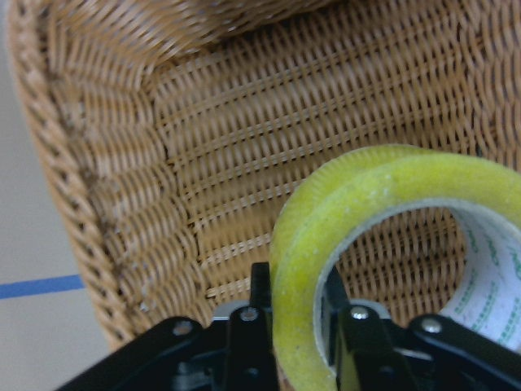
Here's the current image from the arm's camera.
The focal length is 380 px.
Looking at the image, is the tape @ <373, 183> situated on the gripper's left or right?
Right.
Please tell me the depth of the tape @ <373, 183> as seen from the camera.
Approx. 4.8 inches.
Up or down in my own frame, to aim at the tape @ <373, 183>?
Up.
